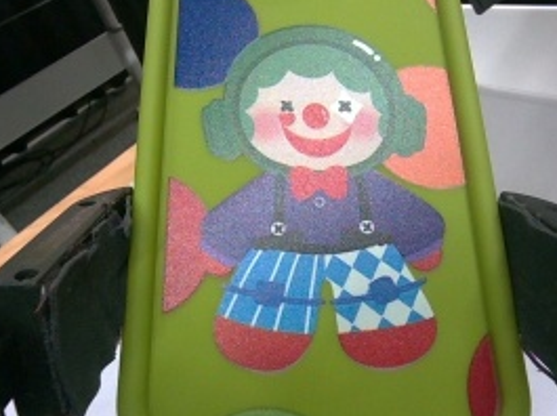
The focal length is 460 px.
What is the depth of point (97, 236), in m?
0.077
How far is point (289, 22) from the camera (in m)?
0.100
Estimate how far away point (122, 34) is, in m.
1.698
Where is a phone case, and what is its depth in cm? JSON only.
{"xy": [322, 339], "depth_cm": 8.1}
